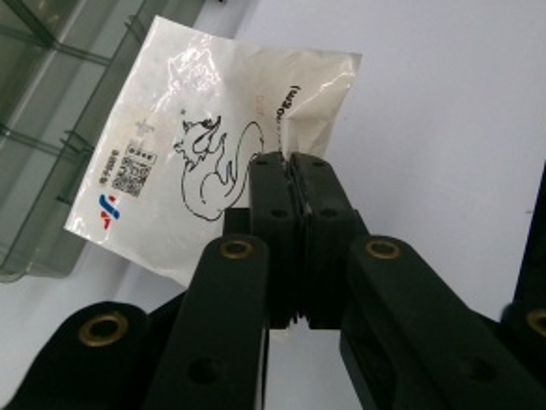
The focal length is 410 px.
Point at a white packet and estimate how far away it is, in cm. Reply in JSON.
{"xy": [212, 156], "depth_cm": 10.9}
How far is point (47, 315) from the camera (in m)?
0.159
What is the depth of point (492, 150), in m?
0.161
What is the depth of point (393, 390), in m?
0.063
